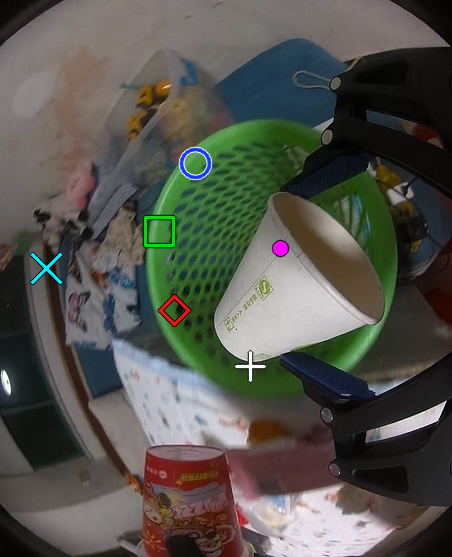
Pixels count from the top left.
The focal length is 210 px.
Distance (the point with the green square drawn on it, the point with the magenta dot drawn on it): 22.2 cm
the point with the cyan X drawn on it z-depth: 111.6 cm
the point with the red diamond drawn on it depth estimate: 26.7 cm
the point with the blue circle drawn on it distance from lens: 22.2 cm
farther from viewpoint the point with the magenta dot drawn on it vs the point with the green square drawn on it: The point with the green square drawn on it
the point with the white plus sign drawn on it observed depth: 21.0 cm
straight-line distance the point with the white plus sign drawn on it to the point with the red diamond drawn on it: 12.0 cm
